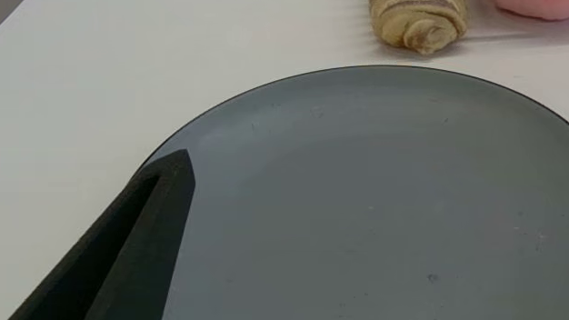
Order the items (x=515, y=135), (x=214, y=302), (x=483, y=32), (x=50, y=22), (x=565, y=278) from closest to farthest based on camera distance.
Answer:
(x=565, y=278) < (x=214, y=302) < (x=515, y=135) < (x=483, y=32) < (x=50, y=22)

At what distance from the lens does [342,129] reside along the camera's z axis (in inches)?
12.60

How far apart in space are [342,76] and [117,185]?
13.7 cm

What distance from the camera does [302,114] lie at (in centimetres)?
32.9

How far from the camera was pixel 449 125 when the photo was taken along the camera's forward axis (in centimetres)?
30.6

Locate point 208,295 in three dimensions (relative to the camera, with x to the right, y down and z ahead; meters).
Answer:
(-0.030, 0.055, 0.245)

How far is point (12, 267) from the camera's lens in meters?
0.292

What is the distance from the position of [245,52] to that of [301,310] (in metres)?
0.242

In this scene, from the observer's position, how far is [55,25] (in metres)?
0.513

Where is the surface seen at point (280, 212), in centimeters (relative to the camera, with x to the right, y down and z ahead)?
(-0.1, 2.5, 28.1)

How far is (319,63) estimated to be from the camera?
1.330 feet

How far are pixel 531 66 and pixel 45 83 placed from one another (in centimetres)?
32.9

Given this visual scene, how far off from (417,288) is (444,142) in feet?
0.313

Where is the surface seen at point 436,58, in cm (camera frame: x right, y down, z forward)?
(10.3, -6.8, 38.9)

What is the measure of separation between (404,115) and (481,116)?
0.136 feet

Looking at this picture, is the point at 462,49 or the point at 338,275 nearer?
the point at 338,275

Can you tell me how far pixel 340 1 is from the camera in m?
0.480

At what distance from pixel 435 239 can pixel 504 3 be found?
23.3 cm

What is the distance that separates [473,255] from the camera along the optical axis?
0.240 m

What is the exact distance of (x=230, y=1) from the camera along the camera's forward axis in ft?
1.662

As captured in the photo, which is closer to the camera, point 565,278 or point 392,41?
point 565,278

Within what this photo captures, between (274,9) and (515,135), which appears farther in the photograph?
(274,9)

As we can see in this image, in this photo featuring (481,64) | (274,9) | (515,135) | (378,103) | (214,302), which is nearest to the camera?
(214,302)
